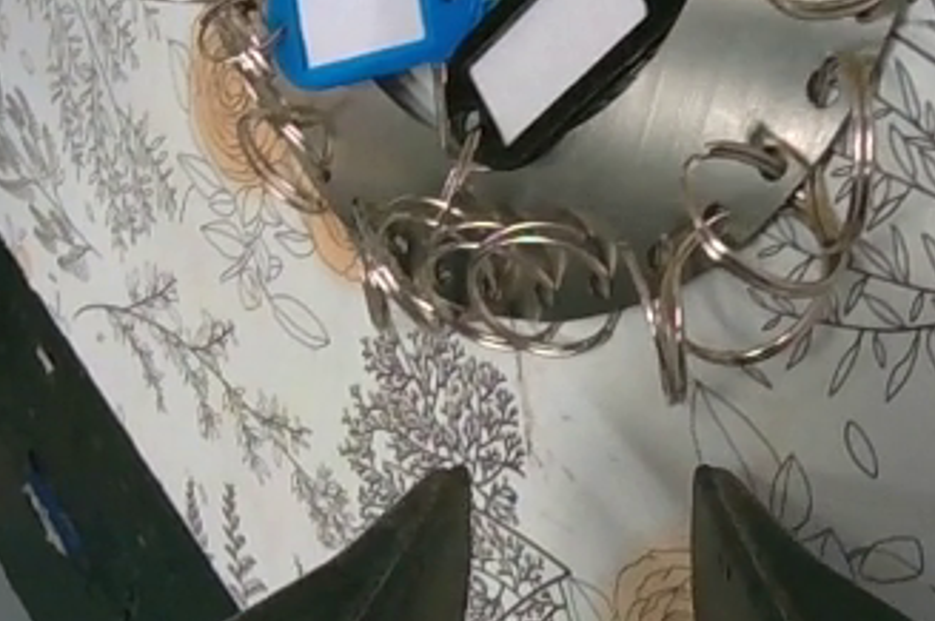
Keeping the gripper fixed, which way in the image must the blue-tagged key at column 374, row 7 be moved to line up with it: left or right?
right

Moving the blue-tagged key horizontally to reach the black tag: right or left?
right

